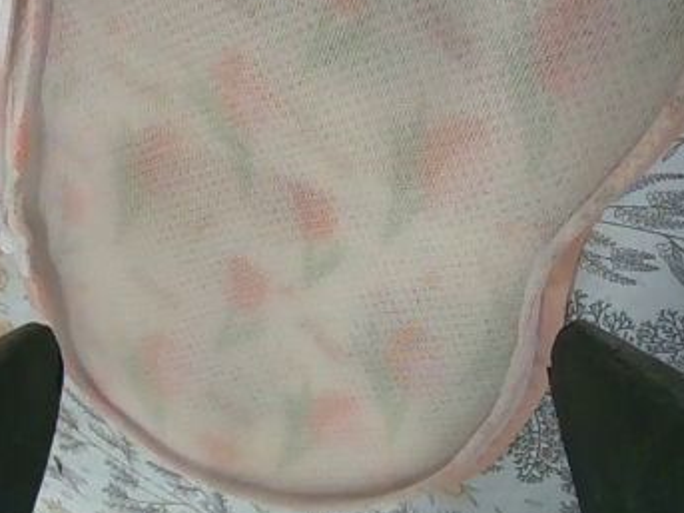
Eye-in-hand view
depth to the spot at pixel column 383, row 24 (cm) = 24
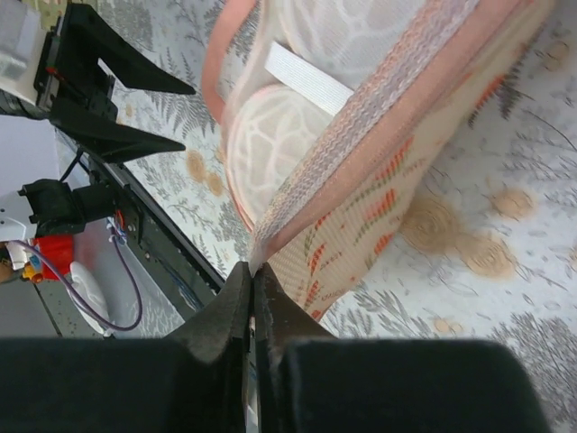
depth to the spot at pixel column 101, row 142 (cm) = 34
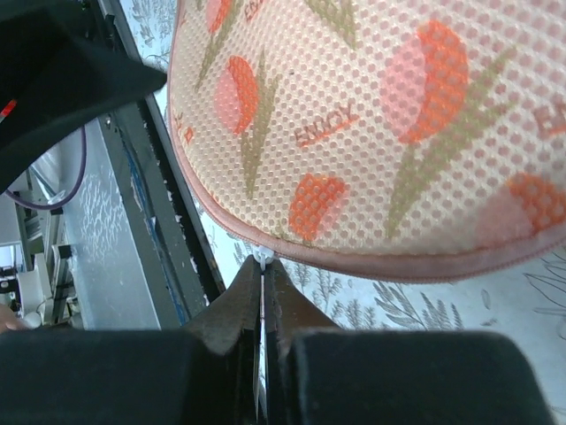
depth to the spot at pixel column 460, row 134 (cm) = 10
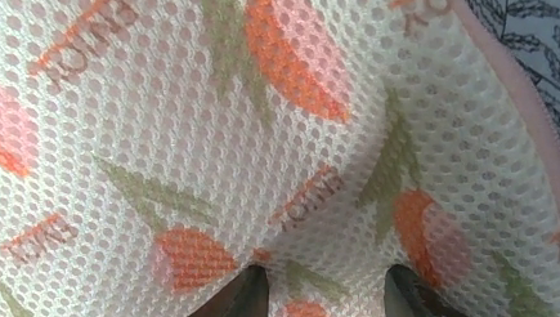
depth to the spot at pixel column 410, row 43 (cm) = 10
